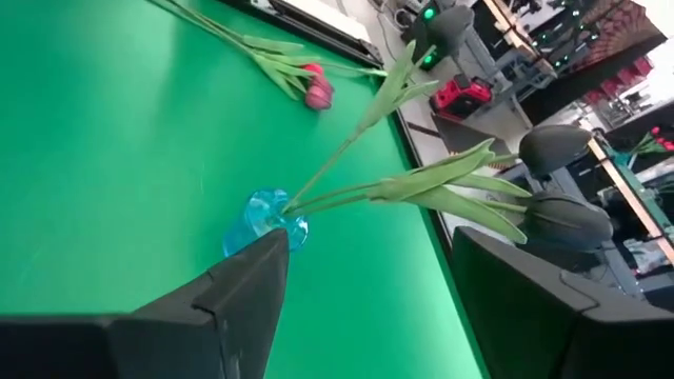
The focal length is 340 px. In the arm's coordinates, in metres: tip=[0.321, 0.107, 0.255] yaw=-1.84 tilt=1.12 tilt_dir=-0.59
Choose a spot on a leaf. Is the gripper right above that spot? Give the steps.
Leaf: at (474, 180)
Going straight down, the gripper lands at: (174, 370)
Gap right in the picture ≈ 0.119 m
Gap up in the picture ≈ 0.096 m
Picture right, in the arm's axes = (cos(yaw), sin(yaw)) = (cos(-1.84), sin(-1.84)) = (-0.266, -0.964)
Picture up, in the arm's axes = (-sin(yaw), cos(yaw)) = (0.964, -0.266)
Move = gap right * picture right + gap up * picture up = 0.119 * (-0.266, -0.964) + 0.096 * (0.964, -0.266) = (0.061, -0.140) m
Goal = tip + move = (0.321, 0.107) + (0.061, -0.140) = (0.382, -0.033) m
Length of the move = sqrt(0.061^2 + (-0.140)^2) = 0.153 m
Lined up (within 0.02 m)? 0.153 >= 0.02, so no
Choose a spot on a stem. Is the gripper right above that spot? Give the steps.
Stem: at (305, 212)
Going straight down, the gripper lands at: (174, 370)
Gap right in the picture ≈ 0.059 m
Gap up in the picture ≈ 0.122 m
Picture right, in the arm's axes = (cos(yaw), sin(yaw)) = (cos(-1.84), sin(-1.84)) = (-0.266, -0.964)
Picture up, in the arm's axes = (-sin(yaw), cos(yaw)) = (0.964, -0.266)
Move = gap right * picture right + gap up * picture up = 0.059 * (-0.266, -0.964) + 0.122 * (0.964, -0.266) = (0.102, -0.089) m
Goal = tip + move = (0.321, 0.107) + (0.102, -0.089) = (0.423, 0.018) m
Length of the move = sqrt(0.102^2 + (-0.089)^2) = 0.135 m
Lined up (within 0.02 m)? 0.135 >= 0.02, so no
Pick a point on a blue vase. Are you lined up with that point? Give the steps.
Blue vase: at (260, 219)
Going straight down, the gripper lands at: (174, 370)
Gap right in the picture ≈ 0.025 m
Gap up in the picture ≈ 0.116 m
Picture right, in the arm's axes = (cos(yaw), sin(yaw)) = (cos(-1.84), sin(-1.84)) = (-0.266, -0.964)
Picture up, in the arm's axes = (-sin(yaw), cos(yaw)) = (0.964, -0.266)
Move = gap right * picture right + gap up * picture up = 0.025 * (-0.266, -0.964) + 0.116 * (0.964, -0.266) = (0.105, -0.055) m
Goal = tip + move = (0.321, 0.107) + (0.105, -0.055) = (0.426, 0.052) m
Length of the move = sqrt(0.105^2 + (-0.055)^2) = 0.119 m
Lined up (within 0.02 m)? 0.119 >= 0.02, so no
